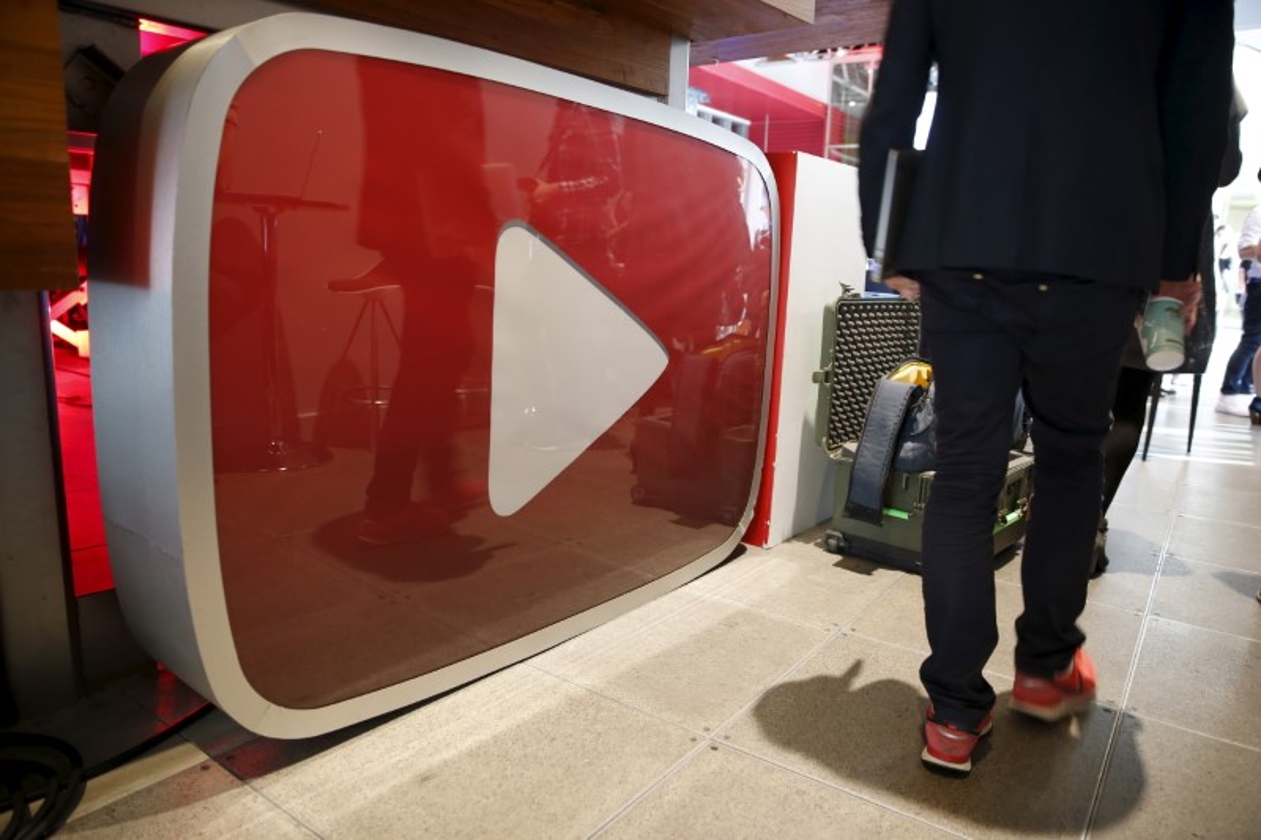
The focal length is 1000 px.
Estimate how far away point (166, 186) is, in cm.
131.1
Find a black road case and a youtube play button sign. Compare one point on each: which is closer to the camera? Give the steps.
Black road case: at (844, 418), depth ≈ 258.8 cm
Youtube play button sign: at (410, 361), depth ≈ 157.2 cm
Comparison: 157.2 < 258.8
Answer: youtube play button sign
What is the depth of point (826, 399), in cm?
254.2
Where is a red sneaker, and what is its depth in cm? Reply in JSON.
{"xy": [1056, 691], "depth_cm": 162.7}
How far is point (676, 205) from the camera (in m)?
2.04
